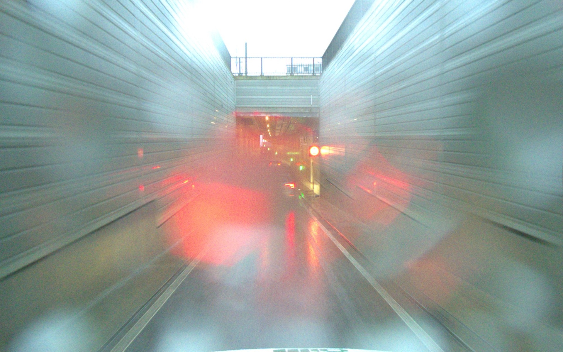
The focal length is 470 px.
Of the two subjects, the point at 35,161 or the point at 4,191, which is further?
the point at 35,161

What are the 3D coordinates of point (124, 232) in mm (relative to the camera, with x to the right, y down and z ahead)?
(-2217, 773, 6478)

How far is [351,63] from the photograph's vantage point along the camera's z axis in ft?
53.6

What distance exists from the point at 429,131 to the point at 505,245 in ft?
10.2

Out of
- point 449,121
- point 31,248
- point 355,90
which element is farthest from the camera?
point 355,90

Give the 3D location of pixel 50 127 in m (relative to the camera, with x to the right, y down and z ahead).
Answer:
(-2.20, -0.40, 4.42)

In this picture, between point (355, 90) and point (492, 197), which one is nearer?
point (492, 197)

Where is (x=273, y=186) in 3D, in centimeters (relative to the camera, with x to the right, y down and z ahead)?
(-56, 55, 2124)

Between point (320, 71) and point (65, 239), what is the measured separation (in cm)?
2390

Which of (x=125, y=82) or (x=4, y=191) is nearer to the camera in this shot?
(x=4, y=191)

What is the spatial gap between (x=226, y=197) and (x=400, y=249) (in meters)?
12.1

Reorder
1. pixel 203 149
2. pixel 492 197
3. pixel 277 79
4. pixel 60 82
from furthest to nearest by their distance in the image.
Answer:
pixel 277 79 → pixel 203 149 → pixel 492 197 → pixel 60 82

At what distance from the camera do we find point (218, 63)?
18145 millimetres

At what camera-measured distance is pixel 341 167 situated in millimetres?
19154

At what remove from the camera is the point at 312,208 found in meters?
21.2

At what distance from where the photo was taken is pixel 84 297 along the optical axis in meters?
5.14

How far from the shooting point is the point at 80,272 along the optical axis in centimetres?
508

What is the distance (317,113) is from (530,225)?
74.4 feet

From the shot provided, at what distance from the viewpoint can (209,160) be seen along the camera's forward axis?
1560cm

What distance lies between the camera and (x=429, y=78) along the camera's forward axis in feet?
27.5

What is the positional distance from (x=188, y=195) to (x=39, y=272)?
7308 millimetres

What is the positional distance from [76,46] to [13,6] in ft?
4.25

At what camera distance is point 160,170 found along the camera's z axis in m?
8.69
